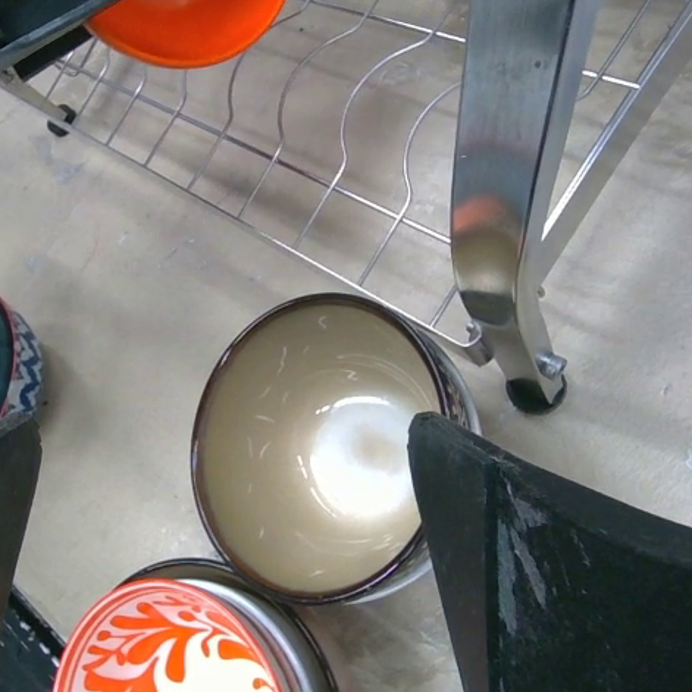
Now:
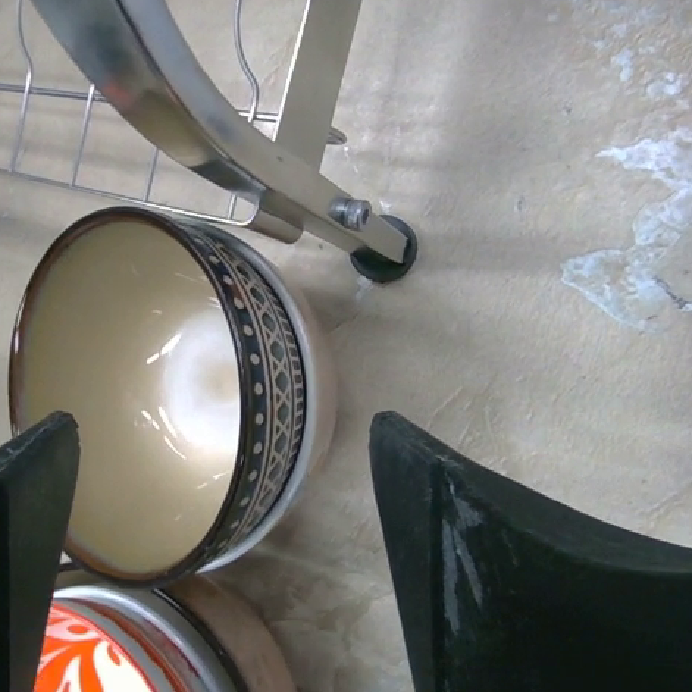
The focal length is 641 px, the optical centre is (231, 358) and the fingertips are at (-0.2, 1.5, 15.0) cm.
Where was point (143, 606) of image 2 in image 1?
[269, 615]
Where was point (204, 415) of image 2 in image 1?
[350, 476]
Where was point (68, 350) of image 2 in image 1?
[261, 384]
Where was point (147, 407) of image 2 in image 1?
[302, 453]
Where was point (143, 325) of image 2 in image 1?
[331, 382]
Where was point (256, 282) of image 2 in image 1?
[458, 394]
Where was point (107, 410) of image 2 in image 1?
[274, 444]
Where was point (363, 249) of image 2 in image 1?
[527, 383]
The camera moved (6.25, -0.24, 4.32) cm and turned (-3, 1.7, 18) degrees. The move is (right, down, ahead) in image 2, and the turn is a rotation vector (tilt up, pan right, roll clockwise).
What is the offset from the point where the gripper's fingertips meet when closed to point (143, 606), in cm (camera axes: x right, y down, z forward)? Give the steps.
Match in image 1: (269, 615)
Lens distortion: small
Corrected for the turn = (269, 615) rotated by (3, -1.7, -18) degrees = (320, 556)
Shift in x = 320 − 143 = 177 px
Pixels from centre = 320 − 231 = 89 px
Depth = (focal length × move right − pixels from centre × move ahead) / shift = (641 × 6.25 − 89 × 4.32) / 177 = (4006.25 − 384.48) / 177 = 3621.77 / 177 = 20.5 cm
Right of the camera = (x − centre x) × depth / focal length = (143 − 231) × 20.5 / 641 = -2.8 cm
Down from the camera = (y − centre y) × depth / focal length = (606 − 358) × 20.5 / 641 = 7.9 cm
Offset = (right, down, depth) − fingertips = (-2.8, 7.9, 20.5) − (-0.2, 1.5, 15.0) = (-2.6, 6.4, 5.5) cm
If I closed now, would that point be between the fingertips? no
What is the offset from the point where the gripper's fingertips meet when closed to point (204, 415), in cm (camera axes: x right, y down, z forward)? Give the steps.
Match in image 1: (350, 476)
Lens distortion: small
Corrected for the turn = (350, 476) rotated by (3, -1.7, -18) degrees = (355, 403)
Shift in x = 355 − 204 = 151 px
Pixels from centre = 355 − 231 = 124 px
Depth = (focal length × move right − pixels from centre × move ahead) / shift = (641 × 6.25 − 124 × 4.32) / 151 = (4006.25 − 535.68) / 151 = 3470.57 / 151 = 23.0 cm
Right of the camera = (x − centre x) × depth / focal length = (204 − 231) × 23.0 / 641 = -1.0 cm
Down from the camera = (y − centre y) × depth / focal length = (415 − 358) × 23.0 / 641 = 2.0 cm
Offset = (right, down, depth) − fingertips = (-1.0, 2.0, 23.0) − (-0.2, 1.5, 15.0) = (-0.8, 0.5, 8.0) cm
If I closed now, would that point be between the fingertips? no
